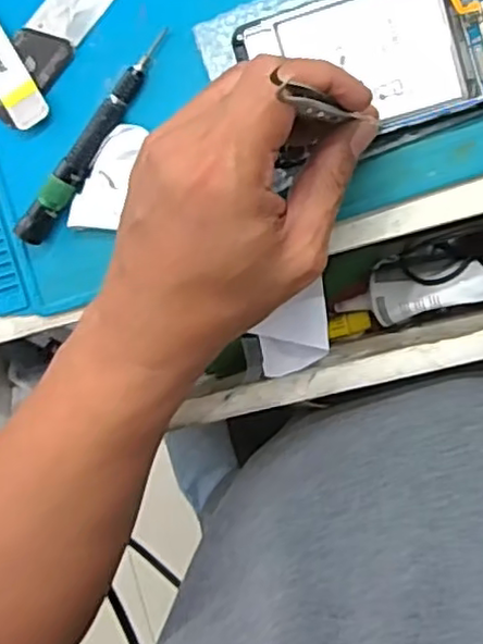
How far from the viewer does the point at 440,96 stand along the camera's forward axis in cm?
30.6

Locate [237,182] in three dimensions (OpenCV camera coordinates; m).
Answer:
(-0.001, -0.052, 0.247)

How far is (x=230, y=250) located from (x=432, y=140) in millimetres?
132

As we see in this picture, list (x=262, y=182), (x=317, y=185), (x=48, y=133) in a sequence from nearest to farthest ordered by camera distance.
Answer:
(x=262, y=182)
(x=317, y=185)
(x=48, y=133)

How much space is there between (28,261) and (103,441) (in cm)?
13.0

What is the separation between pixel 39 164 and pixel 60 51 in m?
0.062

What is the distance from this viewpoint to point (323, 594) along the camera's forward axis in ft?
0.951

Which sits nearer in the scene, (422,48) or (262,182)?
(262,182)

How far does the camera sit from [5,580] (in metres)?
0.338

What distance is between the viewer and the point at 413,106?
31.0cm

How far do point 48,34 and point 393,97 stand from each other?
0.190 metres

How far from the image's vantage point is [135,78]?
35.2 cm

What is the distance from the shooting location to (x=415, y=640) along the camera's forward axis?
255 mm

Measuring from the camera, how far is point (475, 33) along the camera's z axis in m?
0.297

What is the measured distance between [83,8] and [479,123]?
8.59 inches

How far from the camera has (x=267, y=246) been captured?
0.267 meters

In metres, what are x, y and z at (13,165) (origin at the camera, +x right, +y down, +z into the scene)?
(-0.122, -0.087, 0.386)

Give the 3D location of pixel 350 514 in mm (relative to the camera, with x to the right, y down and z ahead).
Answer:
(52, 88, 328)

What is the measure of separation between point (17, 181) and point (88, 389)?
0.141m

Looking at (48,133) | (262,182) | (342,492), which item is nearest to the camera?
(262,182)

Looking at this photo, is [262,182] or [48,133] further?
[48,133]

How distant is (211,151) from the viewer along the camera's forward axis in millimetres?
247
